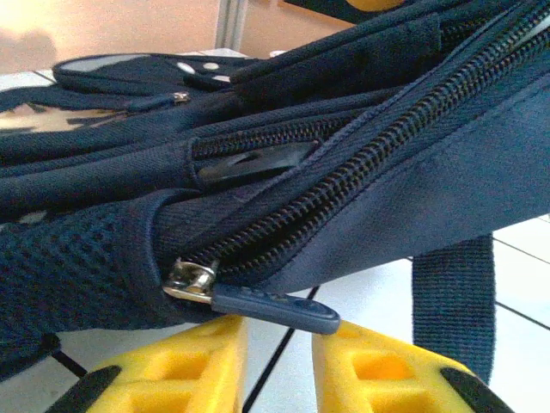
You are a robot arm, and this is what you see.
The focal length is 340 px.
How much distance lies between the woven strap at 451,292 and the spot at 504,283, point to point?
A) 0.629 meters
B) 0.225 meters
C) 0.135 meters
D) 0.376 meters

B) 0.225 meters

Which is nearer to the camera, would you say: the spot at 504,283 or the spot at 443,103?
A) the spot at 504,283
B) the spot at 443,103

B) the spot at 443,103

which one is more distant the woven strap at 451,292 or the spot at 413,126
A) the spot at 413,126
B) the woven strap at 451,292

B) the woven strap at 451,292

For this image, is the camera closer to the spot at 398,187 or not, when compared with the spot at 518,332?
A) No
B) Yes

B) Yes

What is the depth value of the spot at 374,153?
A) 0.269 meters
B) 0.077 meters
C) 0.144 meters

B) 0.077 meters

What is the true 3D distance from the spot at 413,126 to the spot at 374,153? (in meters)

0.011 meters.

